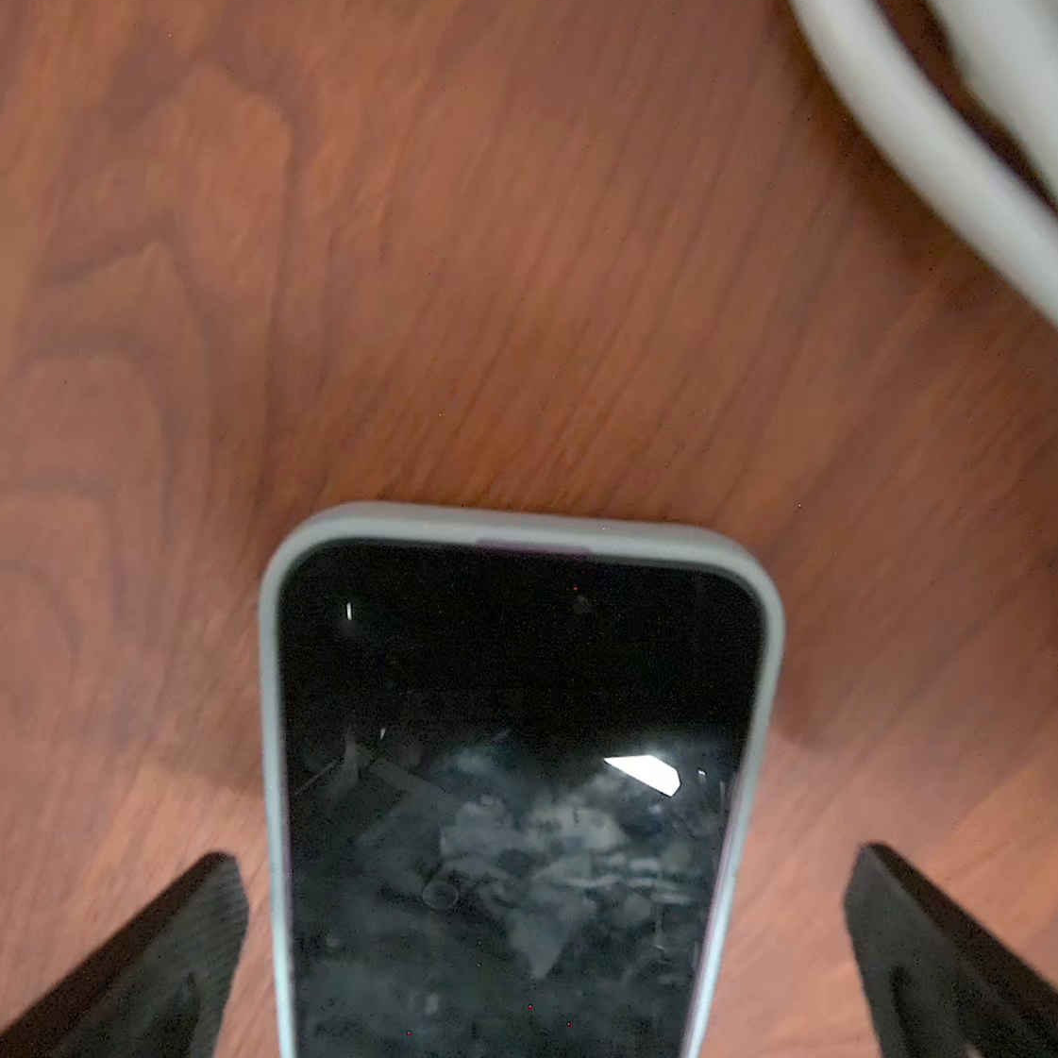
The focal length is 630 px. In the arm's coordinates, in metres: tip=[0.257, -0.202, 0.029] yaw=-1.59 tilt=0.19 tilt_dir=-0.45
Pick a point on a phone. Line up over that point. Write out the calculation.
Phone: at (519, 674)
Going straight down, the gripper lands at: (552, 824)
Error right in the picture ≈ -0.004 m
Error up in the picture ≈ 0.025 m
Picture right, in the arm's axes = (cos(yaw), sin(yaw)) = (cos(-1.59), sin(-1.59)) = (-0.019, -1.000)
Picture up, in the arm's axes = (-sin(yaw), cos(yaw)) = (1.000, -0.019)
Move = error right · picture right + error up · picture up = -0.004 · (-0.019, -1.000) + 0.025 · (1.000, -0.019) = (0.025, 0.004) m
Goal = tip + move = (0.257, -0.202) + (0.025, 0.004) = (0.282, -0.198) m
Distance to move = √(0.025² + 0.004²) = 0.025 m
Lined up to begin with (within 0.02 m)? 0.025 ≥ 0.02, so no
